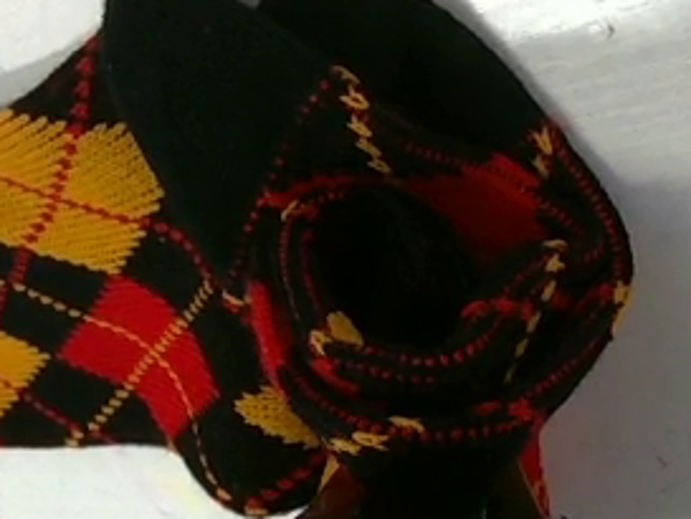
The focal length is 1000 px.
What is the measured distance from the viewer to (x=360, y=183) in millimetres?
135

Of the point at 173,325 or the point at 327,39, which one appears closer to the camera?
the point at 327,39

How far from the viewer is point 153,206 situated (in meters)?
0.17

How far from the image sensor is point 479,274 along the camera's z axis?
0.446ft

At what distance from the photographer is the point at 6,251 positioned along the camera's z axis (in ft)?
0.62

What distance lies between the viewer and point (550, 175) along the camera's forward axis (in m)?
0.13

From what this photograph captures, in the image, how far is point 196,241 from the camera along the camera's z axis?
14.7cm

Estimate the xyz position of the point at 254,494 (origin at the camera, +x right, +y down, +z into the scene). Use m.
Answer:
(-0.015, 0.040, 0.171)

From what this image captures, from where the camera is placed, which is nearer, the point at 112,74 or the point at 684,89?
the point at 684,89

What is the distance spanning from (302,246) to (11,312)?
3.49 inches

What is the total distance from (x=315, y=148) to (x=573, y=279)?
39mm

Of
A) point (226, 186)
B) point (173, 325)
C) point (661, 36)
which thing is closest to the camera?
point (661, 36)

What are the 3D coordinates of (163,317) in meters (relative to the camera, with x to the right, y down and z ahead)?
(-0.031, 0.010, 0.178)

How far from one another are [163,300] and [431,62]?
0.07 m

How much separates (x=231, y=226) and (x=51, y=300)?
63 mm

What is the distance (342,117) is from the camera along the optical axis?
134 mm

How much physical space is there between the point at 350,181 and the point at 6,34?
0.269 feet

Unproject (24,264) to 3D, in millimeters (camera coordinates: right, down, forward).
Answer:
(-58, 1, 190)

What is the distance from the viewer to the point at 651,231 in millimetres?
132

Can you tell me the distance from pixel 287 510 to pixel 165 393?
0.03m

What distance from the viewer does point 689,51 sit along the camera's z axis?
0.385ft

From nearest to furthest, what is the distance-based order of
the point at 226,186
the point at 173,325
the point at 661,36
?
the point at 661,36 < the point at 226,186 < the point at 173,325
